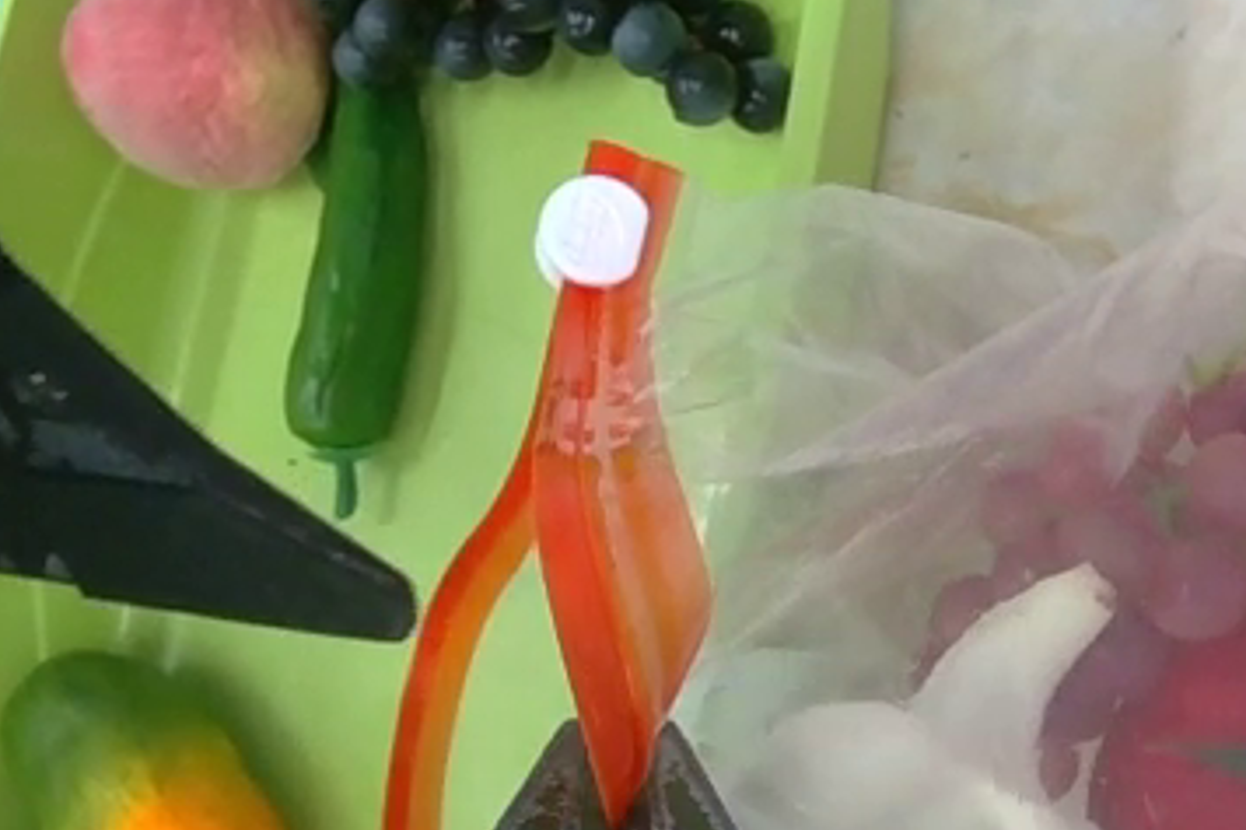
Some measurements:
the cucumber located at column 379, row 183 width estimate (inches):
1.2
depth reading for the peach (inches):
16.5
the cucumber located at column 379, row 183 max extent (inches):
4.4
